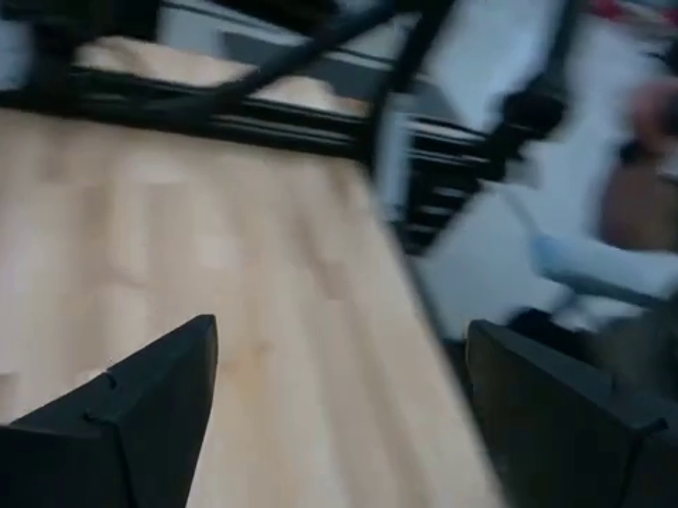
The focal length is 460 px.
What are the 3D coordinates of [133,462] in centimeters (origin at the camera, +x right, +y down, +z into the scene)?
(-2.9, 3.0, 6.2)

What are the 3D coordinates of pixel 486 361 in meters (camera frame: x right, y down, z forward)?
(0.031, 0.023, 0.098)

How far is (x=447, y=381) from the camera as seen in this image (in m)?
0.442

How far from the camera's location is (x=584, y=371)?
0.264 feet

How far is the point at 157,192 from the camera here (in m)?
0.439

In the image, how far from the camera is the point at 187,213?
1.438ft

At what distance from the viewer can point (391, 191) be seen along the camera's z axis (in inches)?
22.20

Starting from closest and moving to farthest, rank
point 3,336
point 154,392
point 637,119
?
point 154,392, point 3,336, point 637,119

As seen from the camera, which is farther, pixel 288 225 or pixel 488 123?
pixel 488 123

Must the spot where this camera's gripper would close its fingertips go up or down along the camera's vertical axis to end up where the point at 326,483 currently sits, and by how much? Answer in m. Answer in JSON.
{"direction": "down", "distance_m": 0.148}

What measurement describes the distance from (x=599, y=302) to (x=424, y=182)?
1.408 ft

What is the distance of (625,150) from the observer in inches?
27.06

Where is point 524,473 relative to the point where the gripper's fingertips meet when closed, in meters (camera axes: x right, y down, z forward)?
(0.032, 0.020, -0.024)

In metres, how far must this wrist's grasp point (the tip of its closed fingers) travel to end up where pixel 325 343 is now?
0.307

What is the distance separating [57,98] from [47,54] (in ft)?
0.141

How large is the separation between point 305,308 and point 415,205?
1.102 ft

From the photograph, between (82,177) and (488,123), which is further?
(488,123)

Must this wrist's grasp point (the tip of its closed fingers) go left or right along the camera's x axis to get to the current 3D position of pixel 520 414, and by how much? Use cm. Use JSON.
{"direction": "right", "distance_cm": 3.1}

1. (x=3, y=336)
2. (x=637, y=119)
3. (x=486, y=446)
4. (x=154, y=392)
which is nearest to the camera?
(x=154, y=392)

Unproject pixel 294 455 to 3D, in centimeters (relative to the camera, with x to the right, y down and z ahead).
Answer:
(-3.4, 14.9, 33.5)

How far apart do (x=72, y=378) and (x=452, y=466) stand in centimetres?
30.5

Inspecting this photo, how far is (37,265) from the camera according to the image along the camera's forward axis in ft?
1.122

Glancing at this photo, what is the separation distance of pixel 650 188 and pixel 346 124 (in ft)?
1.560

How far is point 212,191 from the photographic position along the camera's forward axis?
471mm

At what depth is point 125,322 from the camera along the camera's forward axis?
344 millimetres

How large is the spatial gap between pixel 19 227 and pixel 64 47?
17.8cm

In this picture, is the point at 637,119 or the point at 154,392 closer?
the point at 154,392
